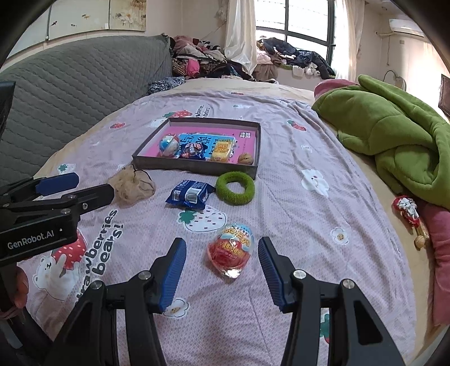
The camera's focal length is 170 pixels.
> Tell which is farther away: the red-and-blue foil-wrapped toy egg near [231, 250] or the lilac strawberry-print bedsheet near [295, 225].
Farther: the lilac strawberry-print bedsheet
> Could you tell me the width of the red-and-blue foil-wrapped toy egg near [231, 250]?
Just about 1.9 inches.
